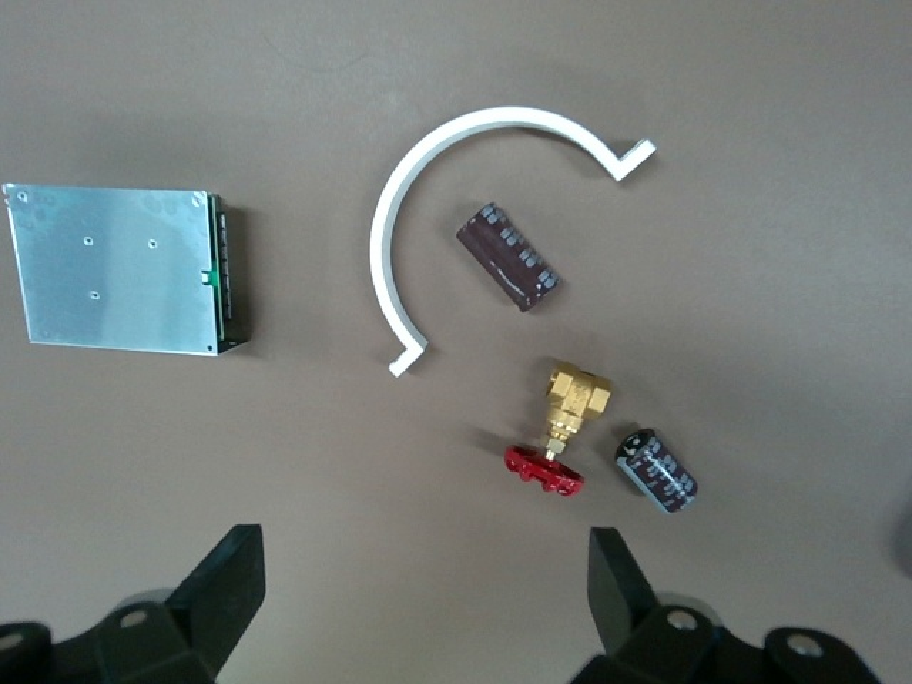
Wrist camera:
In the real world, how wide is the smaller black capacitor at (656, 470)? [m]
0.031 m

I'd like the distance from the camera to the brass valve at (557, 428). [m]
0.335 m

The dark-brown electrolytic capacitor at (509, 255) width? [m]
0.028 m

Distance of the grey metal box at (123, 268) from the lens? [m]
0.331 m

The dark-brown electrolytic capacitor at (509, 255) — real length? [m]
0.061 m

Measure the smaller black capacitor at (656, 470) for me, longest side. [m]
0.054 m

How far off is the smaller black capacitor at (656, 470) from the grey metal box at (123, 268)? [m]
0.346 m

